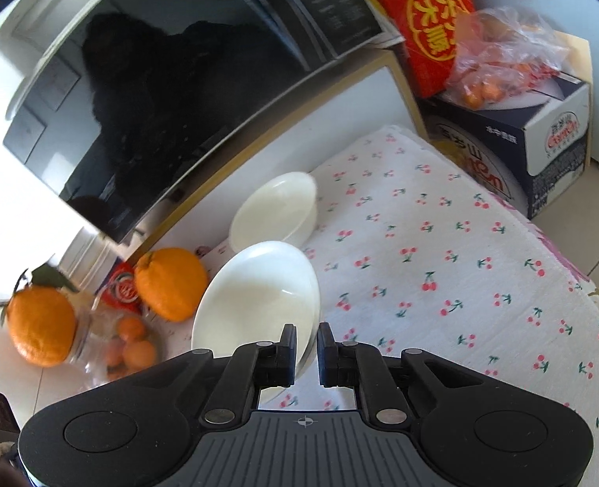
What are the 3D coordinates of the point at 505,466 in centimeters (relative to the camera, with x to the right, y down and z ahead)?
(3.8, 4.0, 3.1)

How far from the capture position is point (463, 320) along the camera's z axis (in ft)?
0.597

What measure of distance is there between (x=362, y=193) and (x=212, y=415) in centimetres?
29.9

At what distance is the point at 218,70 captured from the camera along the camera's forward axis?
281mm

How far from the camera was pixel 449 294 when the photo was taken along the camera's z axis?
0.200 meters

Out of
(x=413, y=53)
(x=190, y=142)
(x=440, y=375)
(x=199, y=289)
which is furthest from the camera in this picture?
(x=413, y=53)

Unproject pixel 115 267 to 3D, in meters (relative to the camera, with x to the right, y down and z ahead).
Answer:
(-0.276, 0.032, 0.377)

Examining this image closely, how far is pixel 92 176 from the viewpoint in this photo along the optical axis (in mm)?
294

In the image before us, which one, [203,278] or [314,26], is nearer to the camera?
[314,26]

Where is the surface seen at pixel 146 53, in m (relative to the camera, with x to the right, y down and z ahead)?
(-0.171, -0.214, 0.243)

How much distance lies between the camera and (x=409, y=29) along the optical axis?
0.401 meters

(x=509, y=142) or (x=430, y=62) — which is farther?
(x=430, y=62)

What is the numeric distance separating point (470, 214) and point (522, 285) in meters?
0.080

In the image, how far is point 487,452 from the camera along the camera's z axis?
36 mm

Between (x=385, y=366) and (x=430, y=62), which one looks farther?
(x=430, y=62)

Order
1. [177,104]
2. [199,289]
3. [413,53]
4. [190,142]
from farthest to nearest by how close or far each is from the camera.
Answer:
[413,53] → [199,289] → [190,142] → [177,104]

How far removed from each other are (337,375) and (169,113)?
0.323 metres

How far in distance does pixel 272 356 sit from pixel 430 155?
279 mm

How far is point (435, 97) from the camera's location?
0.505 meters

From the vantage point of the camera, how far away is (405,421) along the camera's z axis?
5.2 centimetres

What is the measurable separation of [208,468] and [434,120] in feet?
2.306

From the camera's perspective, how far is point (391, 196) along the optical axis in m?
0.295

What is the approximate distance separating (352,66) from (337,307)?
333mm
